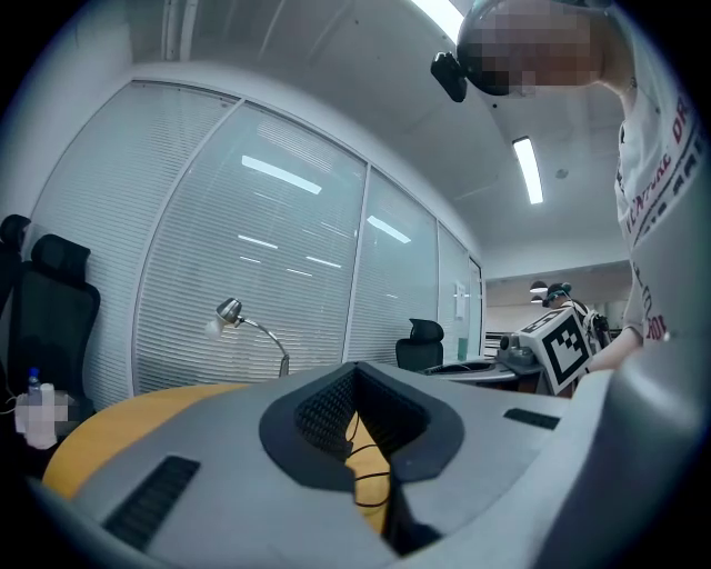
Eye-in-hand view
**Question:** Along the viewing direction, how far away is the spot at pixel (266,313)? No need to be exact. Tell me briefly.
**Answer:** 75 centimeters or so.

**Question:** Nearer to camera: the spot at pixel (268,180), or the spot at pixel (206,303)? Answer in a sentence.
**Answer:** The spot at pixel (206,303) is in front.

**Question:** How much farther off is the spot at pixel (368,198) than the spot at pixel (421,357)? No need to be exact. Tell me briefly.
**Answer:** Around 20 centimeters deeper.

